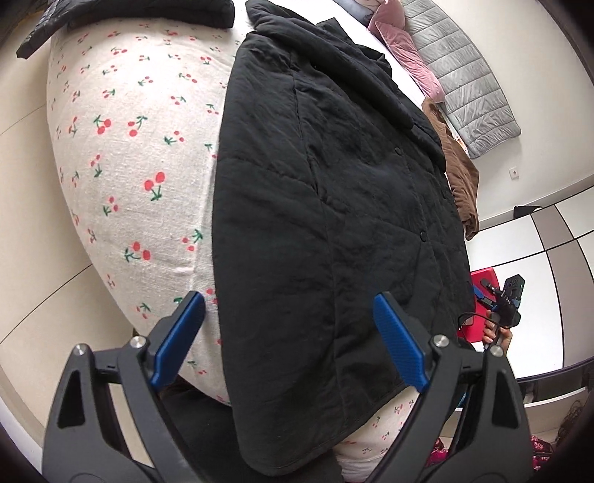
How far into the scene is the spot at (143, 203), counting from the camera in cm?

Approx. 10.4 centimetres

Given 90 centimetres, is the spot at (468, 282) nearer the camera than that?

Yes

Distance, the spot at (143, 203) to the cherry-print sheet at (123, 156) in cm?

Approx. 3.3 centimetres

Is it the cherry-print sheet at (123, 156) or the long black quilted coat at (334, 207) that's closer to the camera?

The cherry-print sheet

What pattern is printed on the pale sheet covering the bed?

It has small red cherries with green stems and leaves scattered over it.

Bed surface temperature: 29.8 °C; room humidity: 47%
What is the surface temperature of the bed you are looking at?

29.8 °C

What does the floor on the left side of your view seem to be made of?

It seems to be made of smooth, cream-coloured tiles.

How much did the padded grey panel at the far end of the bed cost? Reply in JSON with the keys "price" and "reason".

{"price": null, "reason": "The photo doesn't show what the panel cost."}

